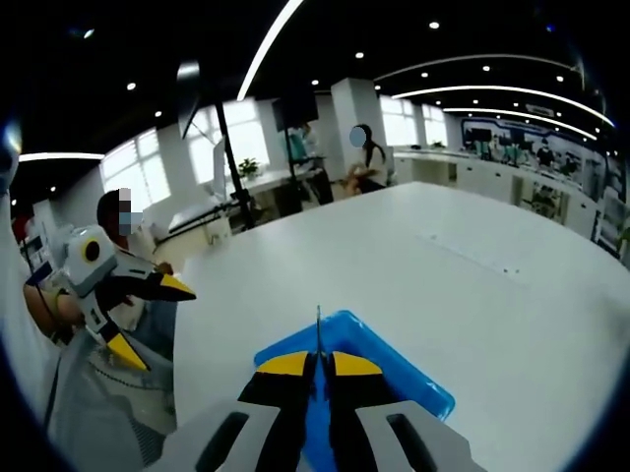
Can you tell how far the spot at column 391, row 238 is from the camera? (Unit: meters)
0.489 m
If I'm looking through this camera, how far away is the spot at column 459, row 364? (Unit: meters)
0.180 m
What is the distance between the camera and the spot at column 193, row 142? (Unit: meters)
3.103 m
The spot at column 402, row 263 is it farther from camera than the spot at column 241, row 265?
No
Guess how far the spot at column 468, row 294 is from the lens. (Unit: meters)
0.273 m
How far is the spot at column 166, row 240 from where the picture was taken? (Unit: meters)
3.487 m
